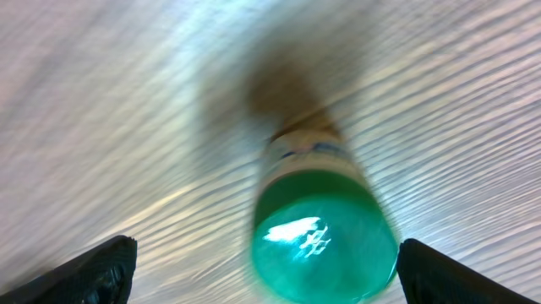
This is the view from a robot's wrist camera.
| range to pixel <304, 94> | 6.7 in |
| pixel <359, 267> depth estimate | 4.3 in |
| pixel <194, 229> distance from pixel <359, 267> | 5.6 in |
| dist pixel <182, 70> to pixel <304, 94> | 3.0 in |
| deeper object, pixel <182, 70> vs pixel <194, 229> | pixel <194, 229> |
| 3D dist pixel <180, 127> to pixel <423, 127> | 6.2 in |
